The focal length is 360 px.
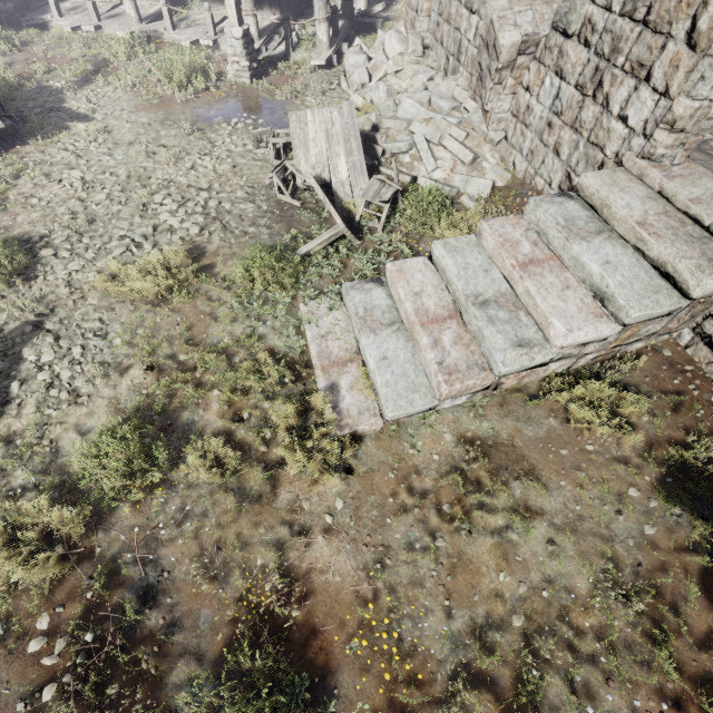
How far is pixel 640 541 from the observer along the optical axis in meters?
3.93

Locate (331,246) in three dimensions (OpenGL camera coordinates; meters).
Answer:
(-0.47, 2.07, -6.71)

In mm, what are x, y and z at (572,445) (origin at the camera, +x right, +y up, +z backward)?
(2754, -1132, -4555)

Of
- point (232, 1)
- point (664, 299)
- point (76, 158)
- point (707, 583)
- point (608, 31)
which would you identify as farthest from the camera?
point (232, 1)

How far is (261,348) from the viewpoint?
17.7ft

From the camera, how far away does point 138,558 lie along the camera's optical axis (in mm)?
3959

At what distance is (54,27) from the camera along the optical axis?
12.7 metres

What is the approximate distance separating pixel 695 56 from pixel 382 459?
6.24m

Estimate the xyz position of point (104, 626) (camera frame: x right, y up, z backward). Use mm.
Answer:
(-2624, -2809, -3707)

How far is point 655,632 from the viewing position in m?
3.53

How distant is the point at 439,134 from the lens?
309 inches

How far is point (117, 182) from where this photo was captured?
25.2ft

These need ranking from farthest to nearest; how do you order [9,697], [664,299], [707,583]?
[664,299]
[707,583]
[9,697]

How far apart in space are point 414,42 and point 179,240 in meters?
8.83

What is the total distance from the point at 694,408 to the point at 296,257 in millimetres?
6115

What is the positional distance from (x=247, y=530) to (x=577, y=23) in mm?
8912

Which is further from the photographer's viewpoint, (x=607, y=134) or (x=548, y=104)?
(x=548, y=104)

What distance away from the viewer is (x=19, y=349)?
17.2ft

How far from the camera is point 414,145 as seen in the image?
8.13 meters

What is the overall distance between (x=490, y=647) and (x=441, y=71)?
1250 cm

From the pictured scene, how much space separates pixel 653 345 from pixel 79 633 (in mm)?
7804

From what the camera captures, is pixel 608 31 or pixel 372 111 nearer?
pixel 608 31

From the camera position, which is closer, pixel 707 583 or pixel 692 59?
pixel 707 583
